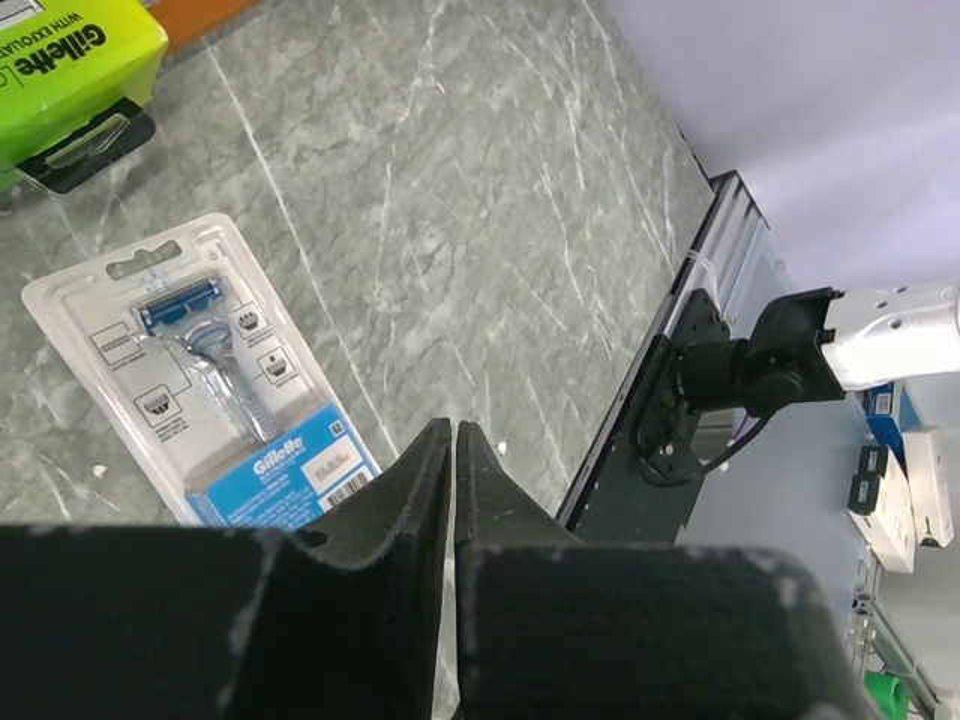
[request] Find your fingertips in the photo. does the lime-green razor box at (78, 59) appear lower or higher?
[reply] higher
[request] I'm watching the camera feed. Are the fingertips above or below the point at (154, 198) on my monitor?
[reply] below
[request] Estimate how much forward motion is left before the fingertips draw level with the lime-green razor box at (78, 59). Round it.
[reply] 14 centimeters
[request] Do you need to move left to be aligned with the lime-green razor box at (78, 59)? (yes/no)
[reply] yes
